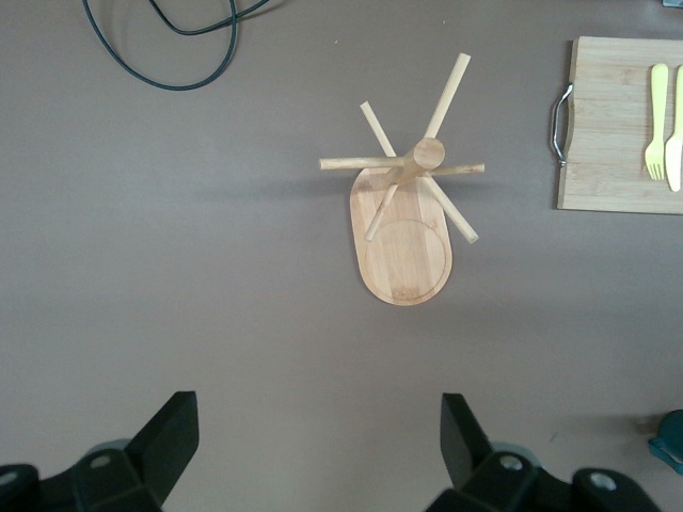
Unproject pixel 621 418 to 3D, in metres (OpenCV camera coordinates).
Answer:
(0.438, 0.251, 0.649)

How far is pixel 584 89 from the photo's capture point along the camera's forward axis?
22.73 inches

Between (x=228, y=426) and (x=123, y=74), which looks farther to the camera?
(x=228, y=426)

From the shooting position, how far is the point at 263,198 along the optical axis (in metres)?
0.610

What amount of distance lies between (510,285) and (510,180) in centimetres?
15.6

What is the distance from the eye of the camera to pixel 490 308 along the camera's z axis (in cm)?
62.9

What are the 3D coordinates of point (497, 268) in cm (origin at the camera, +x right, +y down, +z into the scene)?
(23.0, 1.2, 62.2)

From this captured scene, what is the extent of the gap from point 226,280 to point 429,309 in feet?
1.016

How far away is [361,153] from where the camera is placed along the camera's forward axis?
604 millimetres

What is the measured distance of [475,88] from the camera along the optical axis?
1.949 feet

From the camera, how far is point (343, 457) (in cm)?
65.5

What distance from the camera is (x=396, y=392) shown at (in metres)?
0.643

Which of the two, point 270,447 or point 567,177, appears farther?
point 270,447

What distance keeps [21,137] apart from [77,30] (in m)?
0.174

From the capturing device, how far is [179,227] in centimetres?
61.5

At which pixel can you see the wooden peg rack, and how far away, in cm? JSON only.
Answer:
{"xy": [404, 212], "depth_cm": 60.2}

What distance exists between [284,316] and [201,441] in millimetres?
244

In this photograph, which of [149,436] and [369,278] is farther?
[369,278]
